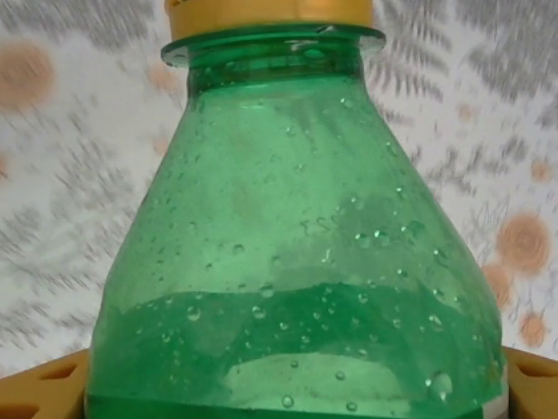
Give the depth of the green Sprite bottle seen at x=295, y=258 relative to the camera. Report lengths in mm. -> About 61 mm
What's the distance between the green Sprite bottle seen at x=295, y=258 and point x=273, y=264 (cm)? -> About 0.3 cm
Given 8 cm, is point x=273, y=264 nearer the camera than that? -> Yes
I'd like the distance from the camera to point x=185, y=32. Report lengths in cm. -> About 6.6 cm
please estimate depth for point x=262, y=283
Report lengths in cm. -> About 6.1 cm
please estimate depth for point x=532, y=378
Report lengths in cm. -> About 7.7 cm
